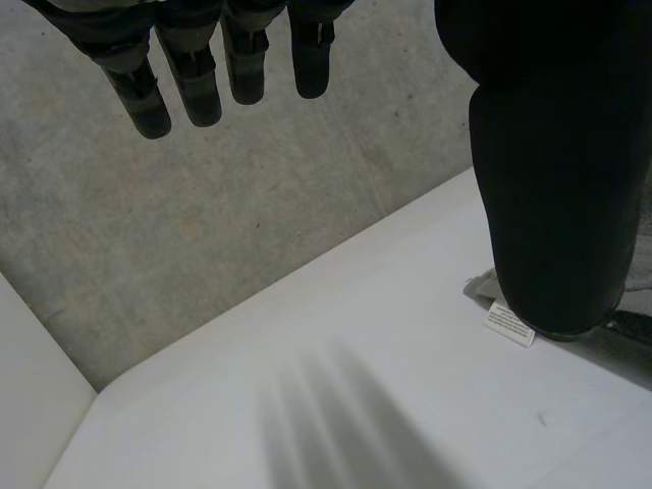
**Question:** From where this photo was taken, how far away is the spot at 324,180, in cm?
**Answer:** 69.0 centimetres.

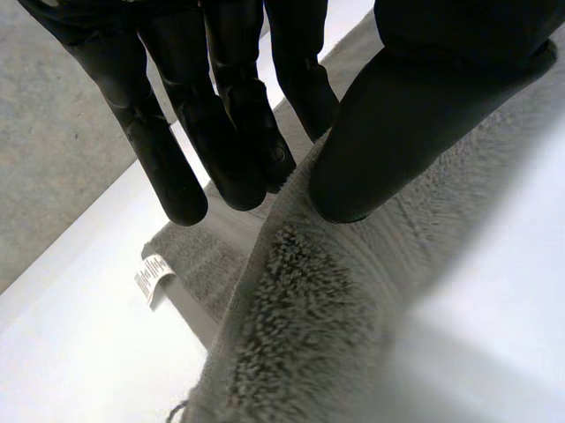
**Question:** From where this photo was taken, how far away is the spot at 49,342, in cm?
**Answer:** 40.9 centimetres.

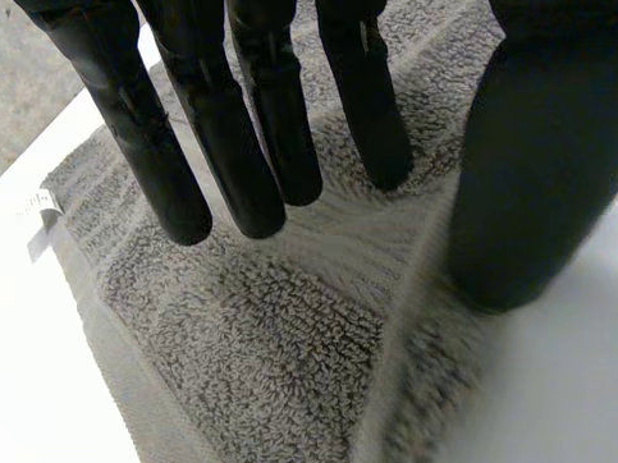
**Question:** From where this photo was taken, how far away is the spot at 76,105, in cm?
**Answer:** 60.7 centimetres.

